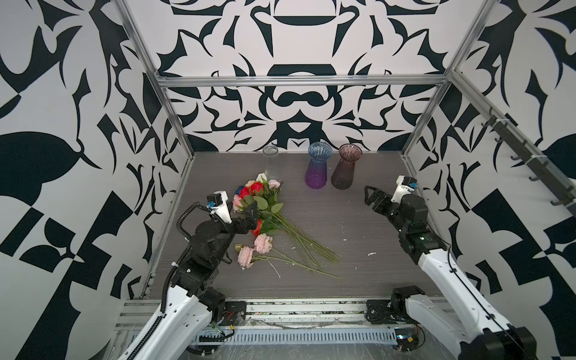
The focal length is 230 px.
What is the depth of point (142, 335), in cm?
45.2
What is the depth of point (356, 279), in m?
0.829
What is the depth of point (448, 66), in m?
0.924
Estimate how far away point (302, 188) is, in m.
1.096
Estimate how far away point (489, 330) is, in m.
0.407
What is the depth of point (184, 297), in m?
0.498
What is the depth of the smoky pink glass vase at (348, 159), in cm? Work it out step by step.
Edge pixels: (342, 174), (353, 144)
True size: about 14.2 cm
Size in pixels = sqrt((353 - 342)^2 + (174 - 144)^2) = 32 px
Distance from the camera = focal length * true size / size in pixels = 230 * 14.2 / 32 = 102.1 cm
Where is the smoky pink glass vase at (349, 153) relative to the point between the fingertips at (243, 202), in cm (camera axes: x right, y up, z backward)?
41.1, 18.4, -26.2
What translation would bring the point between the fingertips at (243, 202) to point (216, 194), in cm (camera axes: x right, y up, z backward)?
-5.1, 3.4, 11.4
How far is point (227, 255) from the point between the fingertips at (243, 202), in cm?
16.6
